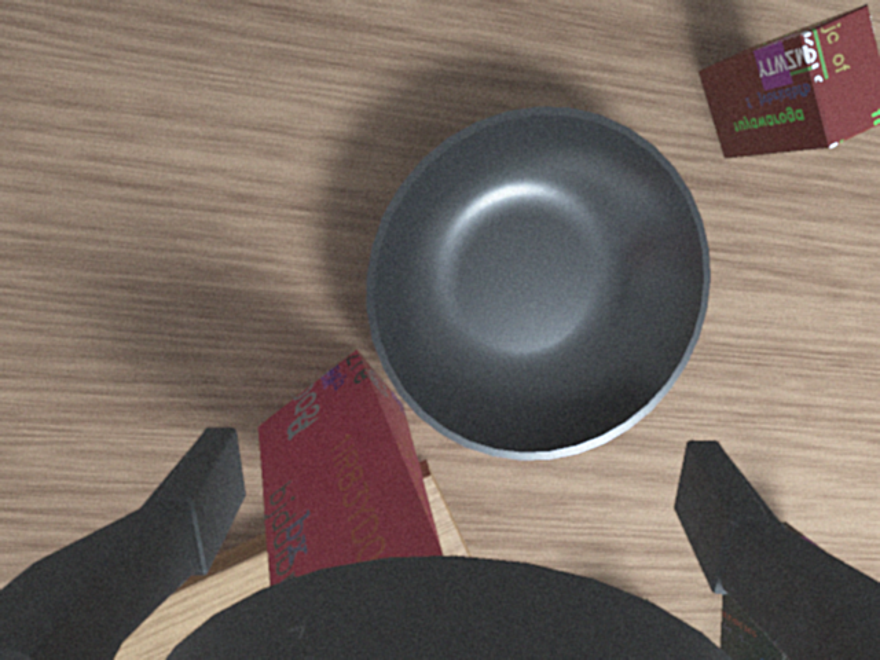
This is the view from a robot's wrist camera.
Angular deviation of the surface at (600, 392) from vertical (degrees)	47°
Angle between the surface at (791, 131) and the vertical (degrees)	0°
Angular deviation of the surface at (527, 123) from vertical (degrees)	34°
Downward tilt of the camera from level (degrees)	75°
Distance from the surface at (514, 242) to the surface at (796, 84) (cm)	11.3 cm
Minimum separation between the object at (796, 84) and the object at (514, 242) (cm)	3.4 cm
